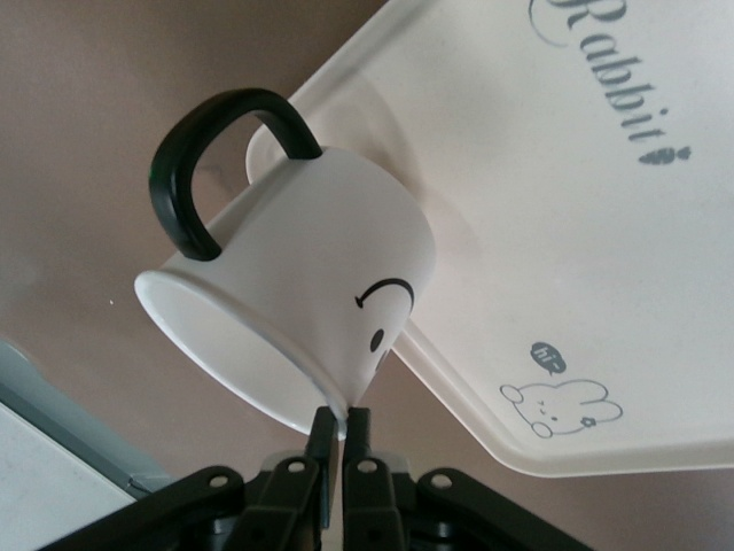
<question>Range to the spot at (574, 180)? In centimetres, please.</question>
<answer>19.3cm</answer>
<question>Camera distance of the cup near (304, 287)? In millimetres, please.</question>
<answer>137mm</answer>
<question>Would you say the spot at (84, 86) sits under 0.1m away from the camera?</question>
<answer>No</answer>
